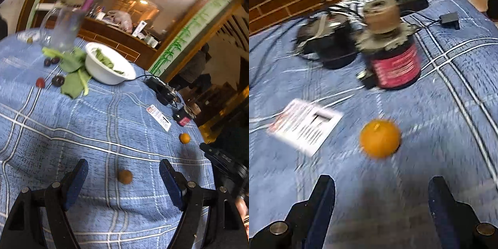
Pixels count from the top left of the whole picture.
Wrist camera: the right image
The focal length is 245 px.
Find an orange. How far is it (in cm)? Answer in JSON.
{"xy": [380, 139], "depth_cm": 19.6}
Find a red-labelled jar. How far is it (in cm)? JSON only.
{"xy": [393, 55], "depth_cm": 22.9}
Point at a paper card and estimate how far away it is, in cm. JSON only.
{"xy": [306, 125], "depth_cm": 25.7}
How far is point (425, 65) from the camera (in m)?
0.27
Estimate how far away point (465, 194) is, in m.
0.16
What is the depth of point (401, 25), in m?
0.23
